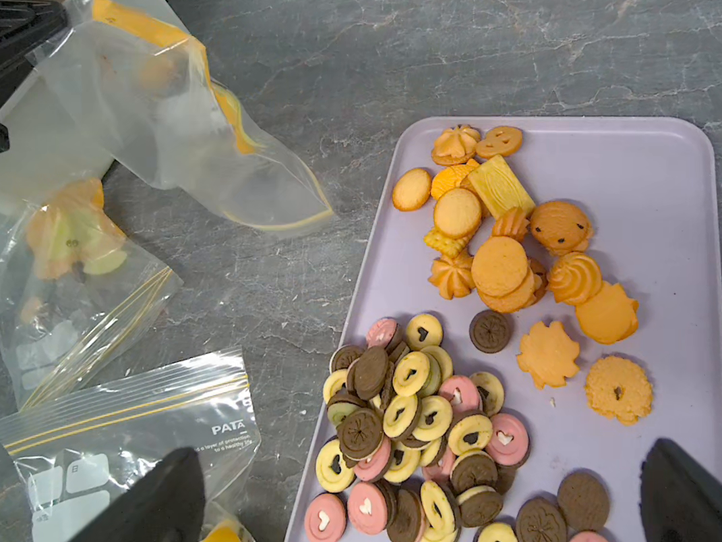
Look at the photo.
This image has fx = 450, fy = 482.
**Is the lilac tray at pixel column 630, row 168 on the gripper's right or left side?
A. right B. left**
A

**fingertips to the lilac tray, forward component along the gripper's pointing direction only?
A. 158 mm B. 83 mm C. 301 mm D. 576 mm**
C

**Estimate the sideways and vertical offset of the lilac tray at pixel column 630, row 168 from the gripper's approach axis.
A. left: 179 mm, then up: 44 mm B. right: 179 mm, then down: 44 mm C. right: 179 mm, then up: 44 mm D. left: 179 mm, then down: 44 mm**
B

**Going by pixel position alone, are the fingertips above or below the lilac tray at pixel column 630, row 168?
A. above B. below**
B

